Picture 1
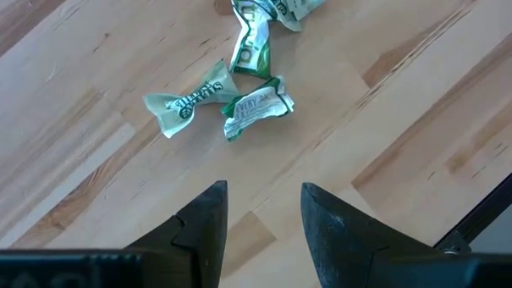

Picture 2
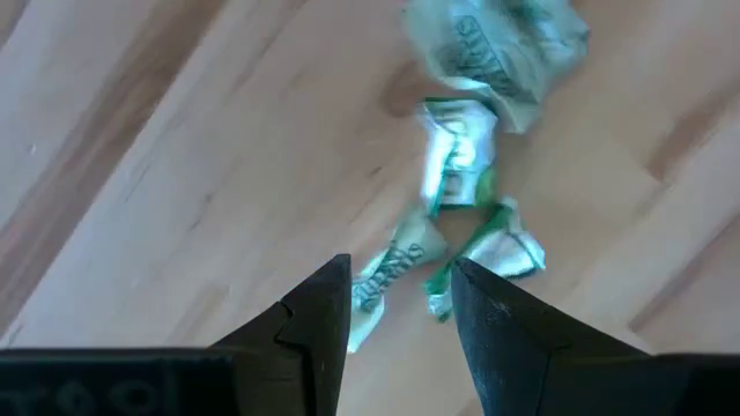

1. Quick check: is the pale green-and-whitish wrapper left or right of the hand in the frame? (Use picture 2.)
Right.
